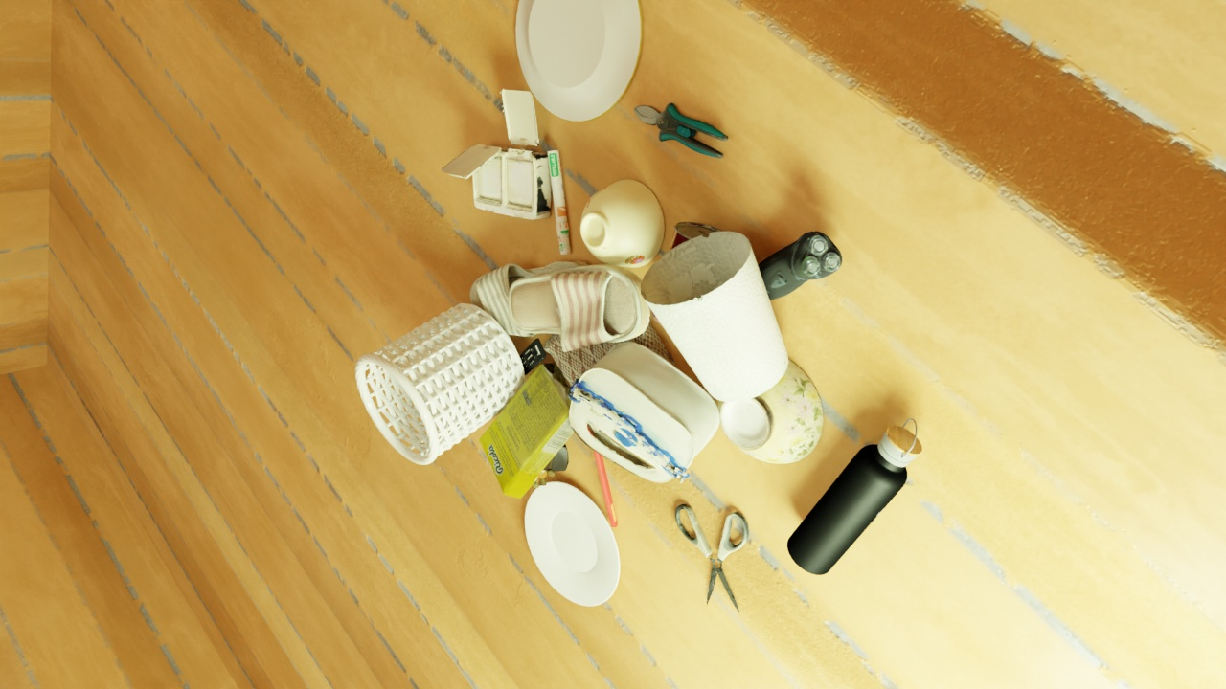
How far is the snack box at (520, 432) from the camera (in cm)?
132.6
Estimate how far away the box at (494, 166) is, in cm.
125.8
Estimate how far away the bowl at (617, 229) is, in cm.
115.4
